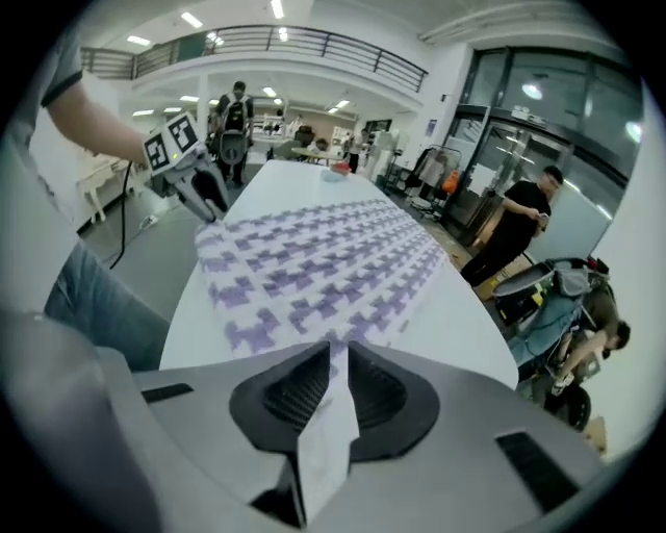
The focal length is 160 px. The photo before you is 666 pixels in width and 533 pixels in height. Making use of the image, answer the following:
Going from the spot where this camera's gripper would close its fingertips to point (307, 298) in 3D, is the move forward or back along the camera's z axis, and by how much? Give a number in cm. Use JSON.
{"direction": "forward", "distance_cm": 9.9}

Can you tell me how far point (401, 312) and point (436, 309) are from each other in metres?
0.081

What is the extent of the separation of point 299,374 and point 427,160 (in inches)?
144.21

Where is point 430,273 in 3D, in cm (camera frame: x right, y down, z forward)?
(20.6, 1.7, 31.6)

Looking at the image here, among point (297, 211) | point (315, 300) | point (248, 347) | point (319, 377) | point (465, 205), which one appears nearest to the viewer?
point (319, 377)

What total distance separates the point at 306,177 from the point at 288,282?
21.89 inches

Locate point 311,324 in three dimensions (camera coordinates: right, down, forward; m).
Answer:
(-0.030, 0.071, 0.182)

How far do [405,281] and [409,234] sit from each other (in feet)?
0.705

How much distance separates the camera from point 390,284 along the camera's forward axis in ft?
0.856

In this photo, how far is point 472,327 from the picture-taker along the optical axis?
0.235 metres

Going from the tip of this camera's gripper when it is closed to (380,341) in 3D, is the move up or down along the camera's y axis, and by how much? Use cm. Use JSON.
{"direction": "down", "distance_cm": 4.4}

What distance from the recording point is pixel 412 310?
9.10 inches

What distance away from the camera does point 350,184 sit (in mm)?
679

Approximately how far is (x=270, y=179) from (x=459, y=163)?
11.013 ft

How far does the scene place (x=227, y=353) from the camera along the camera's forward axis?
137mm

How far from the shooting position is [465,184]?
86.96 inches

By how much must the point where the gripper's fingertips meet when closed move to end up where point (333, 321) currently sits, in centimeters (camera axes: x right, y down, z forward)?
(0.3, 1.7, 8.4)

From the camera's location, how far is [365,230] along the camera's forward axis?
0.372 meters

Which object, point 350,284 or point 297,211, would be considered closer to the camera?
point 350,284

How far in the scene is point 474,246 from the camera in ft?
7.474

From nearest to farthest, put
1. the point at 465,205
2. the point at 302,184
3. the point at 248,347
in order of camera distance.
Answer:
the point at 248,347, the point at 302,184, the point at 465,205

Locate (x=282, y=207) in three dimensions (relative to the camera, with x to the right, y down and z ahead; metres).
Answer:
(-0.134, -0.144, 0.366)

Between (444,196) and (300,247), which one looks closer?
(300,247)

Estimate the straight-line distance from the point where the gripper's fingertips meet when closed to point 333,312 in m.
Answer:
0.093

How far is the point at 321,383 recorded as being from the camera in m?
0.091

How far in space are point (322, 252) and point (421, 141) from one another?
12.716 ft
